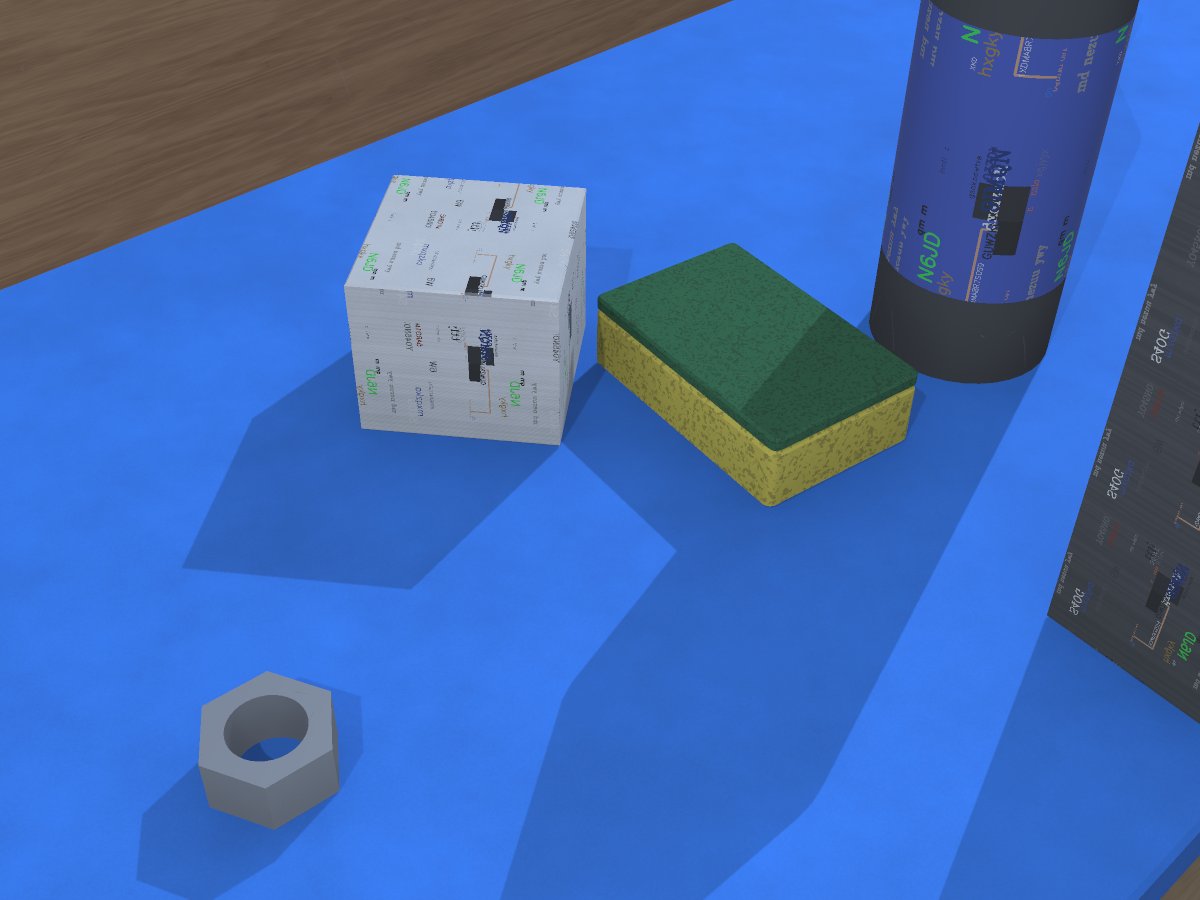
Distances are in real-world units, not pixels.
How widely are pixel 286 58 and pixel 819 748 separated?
0.610 meters

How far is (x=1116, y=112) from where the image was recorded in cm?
77.7

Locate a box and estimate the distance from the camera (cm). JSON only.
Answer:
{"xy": [469, 309], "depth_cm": 52.4}

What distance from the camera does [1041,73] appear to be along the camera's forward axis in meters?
0.506

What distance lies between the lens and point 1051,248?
1.832ft

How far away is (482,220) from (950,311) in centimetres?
18.9

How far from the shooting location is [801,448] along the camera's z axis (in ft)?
1.719

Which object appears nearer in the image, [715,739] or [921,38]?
[715,739]

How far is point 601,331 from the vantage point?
23.10 inches

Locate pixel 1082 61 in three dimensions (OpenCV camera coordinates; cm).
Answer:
(16.8, -13.6, 50.5)

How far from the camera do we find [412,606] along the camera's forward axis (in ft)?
1.628

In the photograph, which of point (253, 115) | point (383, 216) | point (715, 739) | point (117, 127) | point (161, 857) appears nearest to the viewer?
point (161, 857)

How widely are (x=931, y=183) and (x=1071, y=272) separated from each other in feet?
0.466

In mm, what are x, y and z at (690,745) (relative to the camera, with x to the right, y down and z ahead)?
(28, 92, 453)

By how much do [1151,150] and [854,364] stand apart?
0.299 m

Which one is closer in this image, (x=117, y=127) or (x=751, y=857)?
(x=751, y=857)

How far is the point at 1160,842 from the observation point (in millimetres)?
428

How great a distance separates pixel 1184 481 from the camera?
0.426 metres
